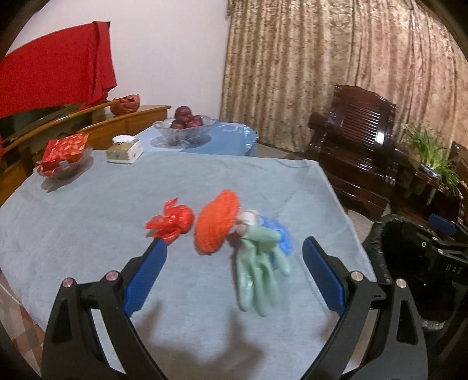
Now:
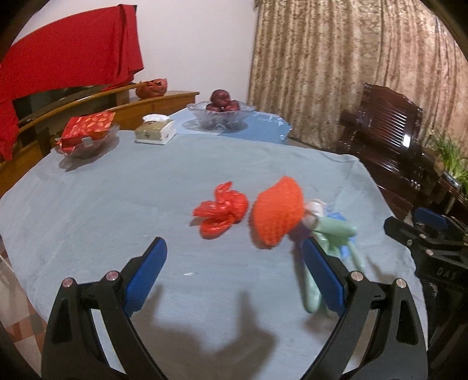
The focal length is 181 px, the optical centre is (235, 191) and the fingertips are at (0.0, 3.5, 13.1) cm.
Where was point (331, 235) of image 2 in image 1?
[258, 242]
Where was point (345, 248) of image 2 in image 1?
[274, 253]
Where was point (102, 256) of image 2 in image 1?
[81, 265]
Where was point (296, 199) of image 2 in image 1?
[232, 210]
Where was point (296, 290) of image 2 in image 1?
[232, 291]
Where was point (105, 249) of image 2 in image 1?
[83, 259]
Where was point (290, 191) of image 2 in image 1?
[227, 203]
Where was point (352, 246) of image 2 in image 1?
[278, 251]
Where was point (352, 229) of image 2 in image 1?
[276, 237]
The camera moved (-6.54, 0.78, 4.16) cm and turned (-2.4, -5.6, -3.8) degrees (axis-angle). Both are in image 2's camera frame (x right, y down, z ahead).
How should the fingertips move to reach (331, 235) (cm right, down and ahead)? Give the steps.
Match in image 1: (258, 242)
Lens distortion: too large to triangulate
Estimated depth ~ 18.7 cm
Right of the camera ~ 11.4 cm
Down from the camera ~ 5.2 cm
Offset = (right, down, depth) - fingertips = (11.4, 5.2, 18.7) - (0.0, 3.5, 13.1) = (11.4, 1.7, 5.6) cm
Between the fingers? no
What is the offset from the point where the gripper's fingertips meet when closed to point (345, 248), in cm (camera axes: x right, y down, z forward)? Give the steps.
Match in image 1: (274, 253)
Lens distortion: too large to triangulate
Estimated depth ~ 18.1 cm
Right of the camera ~ 13.4 cm
Down from the camera ~ 6.9 cm
Offset = (right, down, depth) - fingertips = (13.4, 6.9, 18.1) - (0.0, 3.5, 13.1) = (13.4, 3.4, 5.0) cm
Between the fingers? no
